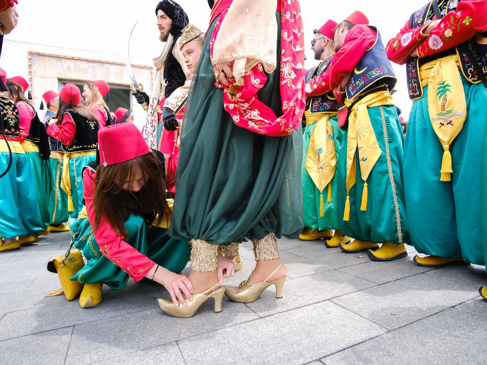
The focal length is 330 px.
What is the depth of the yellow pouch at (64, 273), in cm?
152.8
